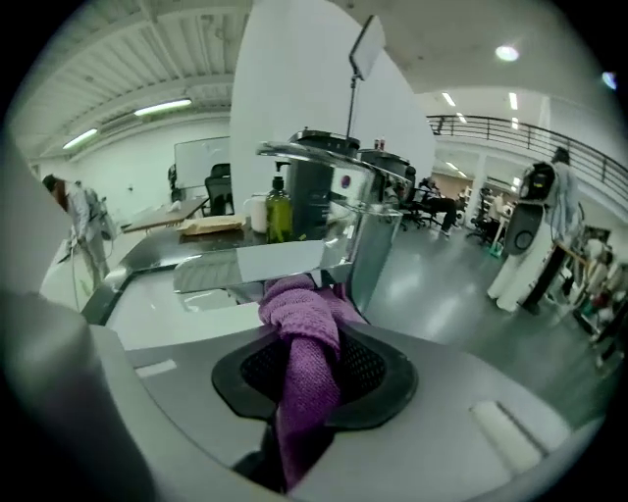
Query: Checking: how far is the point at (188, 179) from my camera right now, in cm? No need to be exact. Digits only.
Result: 223
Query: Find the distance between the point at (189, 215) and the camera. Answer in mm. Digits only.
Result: 1015
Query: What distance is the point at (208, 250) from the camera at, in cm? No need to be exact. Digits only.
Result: 31
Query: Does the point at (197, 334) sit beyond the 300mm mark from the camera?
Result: no
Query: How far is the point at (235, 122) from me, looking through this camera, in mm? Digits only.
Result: 590
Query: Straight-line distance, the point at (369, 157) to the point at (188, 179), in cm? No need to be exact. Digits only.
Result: 318
